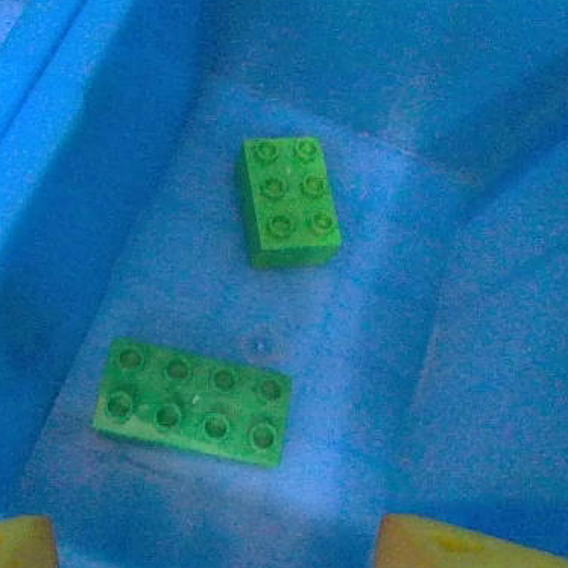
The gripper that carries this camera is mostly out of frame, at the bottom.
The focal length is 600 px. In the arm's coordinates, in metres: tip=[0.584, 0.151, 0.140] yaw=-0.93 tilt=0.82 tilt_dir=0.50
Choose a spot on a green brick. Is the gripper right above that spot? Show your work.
Green brick: at (166, 395)
Going straight down, the gripper lands at: (163, 545)
Gap right in the image ≈ -0.001 m
Gap up in the image ≈ 0.047 m
Image right, in the arm's axes = (cos(yaw), sin(yaw)) = (cos(-0.93), sin(-0.93)) = (0.598, -0.802)
Image up, in the arm's axes = (-sin(yaw), cos(yaw)) = (0.802, 0.598)
Move = gap right × image right + gap up × image up = -0.001 × (0.598, -0.802) + 0.047 × (0.802, 0.598) = (0.037, 0.029) m
Target = tip + move = (0.584, 0.151) + (0.037, 0.029) = (0.621, 0.180) m
Distance to move = √(0.037² + 0.029²) = 0.047 m
Lined up (within 0.02 m)? 0.047 ≥ 0.02, so no
